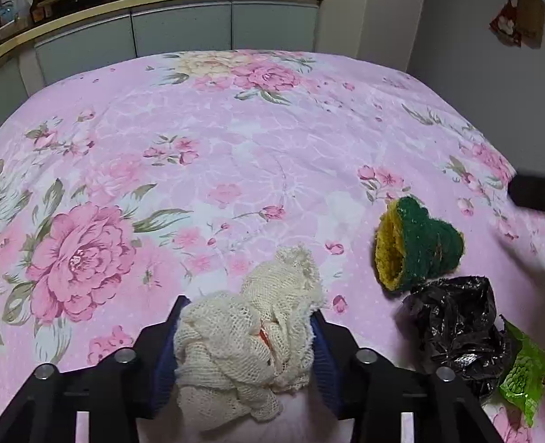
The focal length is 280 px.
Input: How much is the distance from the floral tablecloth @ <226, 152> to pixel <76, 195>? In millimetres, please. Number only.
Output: 113
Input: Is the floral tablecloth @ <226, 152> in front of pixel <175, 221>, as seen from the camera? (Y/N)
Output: N.
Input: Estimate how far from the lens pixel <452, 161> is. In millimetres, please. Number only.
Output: 239
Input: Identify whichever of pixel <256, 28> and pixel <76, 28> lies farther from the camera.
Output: pixel <256, 28>
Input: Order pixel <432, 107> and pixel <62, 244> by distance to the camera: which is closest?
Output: pixel <62, 244>
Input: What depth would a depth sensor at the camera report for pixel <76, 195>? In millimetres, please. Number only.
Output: 157
